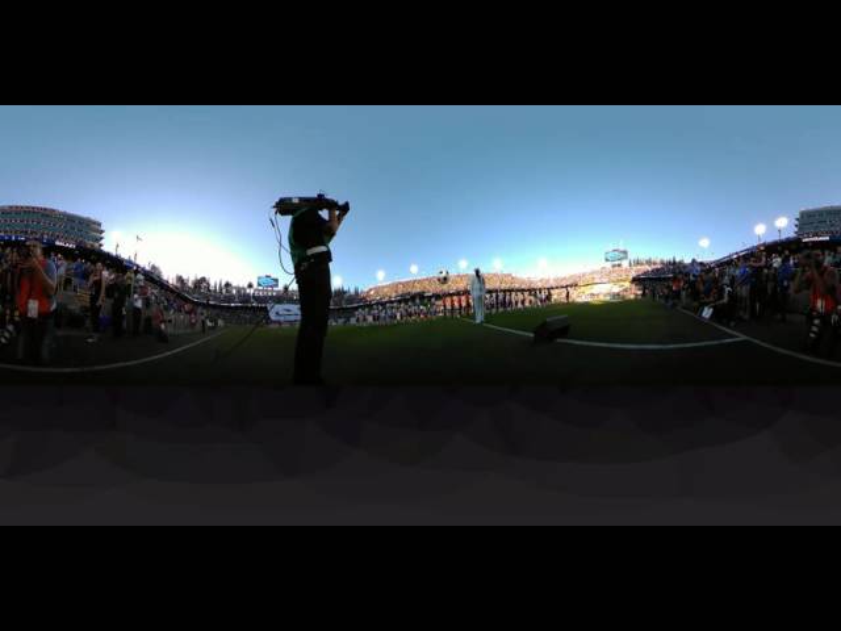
how long is the thing, the man holding camera at (313, 284)
In meters, please. Number only. Answer: 1.8
